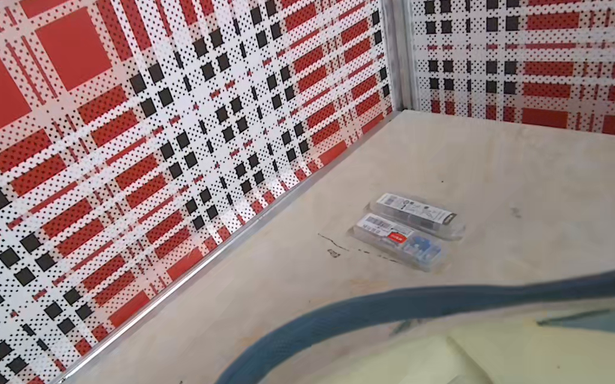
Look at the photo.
From the camera, how far is point (282, 255)? A rough figure will do. -> 63 cm.
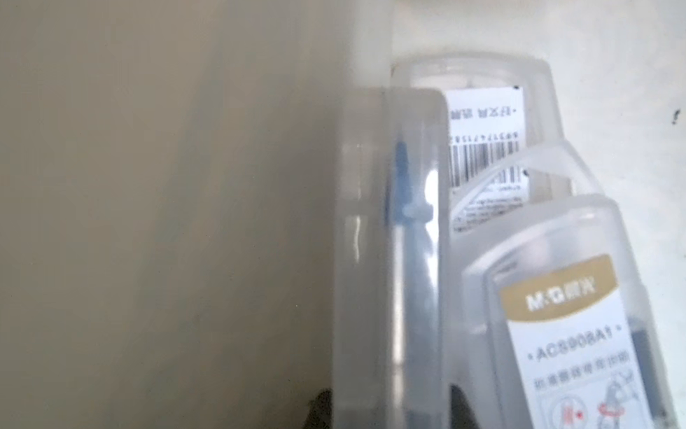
From the camera, how far is point (465, 420)? A rough figure will do. -> 8 cm.
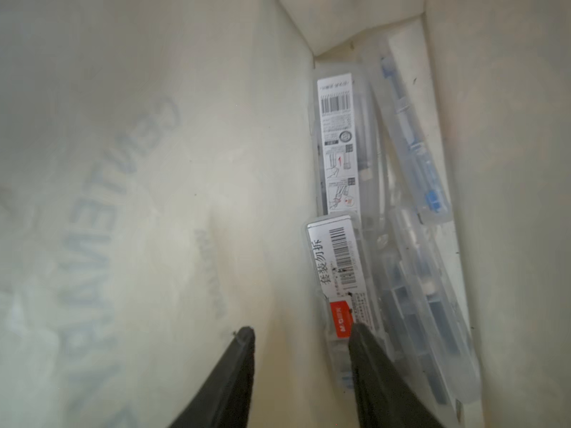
From the camera, how far is point (248, 362)? A rough figure will do. -> 9 cm.
